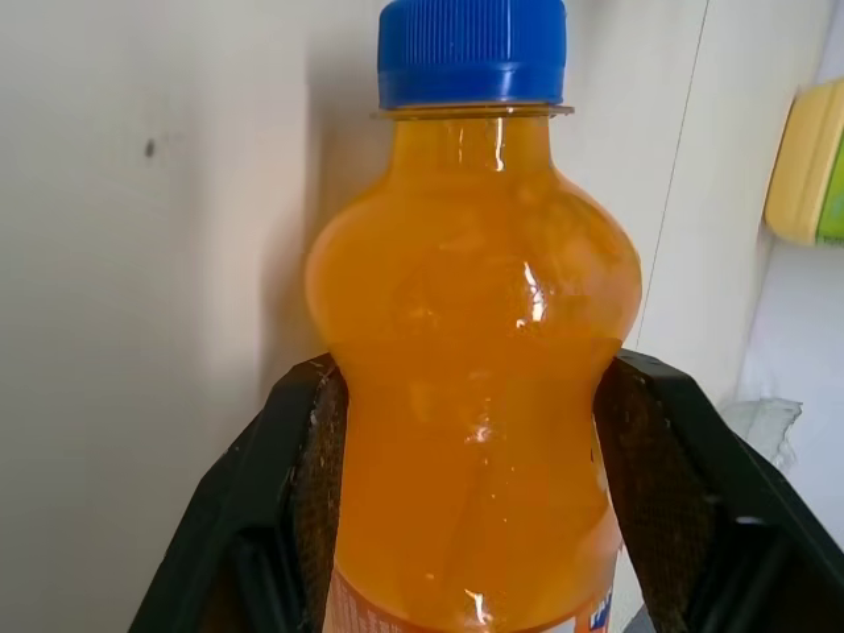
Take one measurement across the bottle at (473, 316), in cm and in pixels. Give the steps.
Physical size ≈ 5.5 cm
Edges: (313, 316), (636, 316)
Apparent size = 636 − 313 = 323 px
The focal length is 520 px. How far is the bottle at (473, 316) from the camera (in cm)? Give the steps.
Depth = focal length × physical size / apparent size = 520 × 5.5 / 323 = 8.9 cm
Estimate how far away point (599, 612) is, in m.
0.106
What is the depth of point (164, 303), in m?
0.084
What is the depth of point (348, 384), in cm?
8.9
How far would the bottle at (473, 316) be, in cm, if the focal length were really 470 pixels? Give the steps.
Depth = focal length × physical size / apparent size = 470 × 5.5 / 323 = 8.0 cm
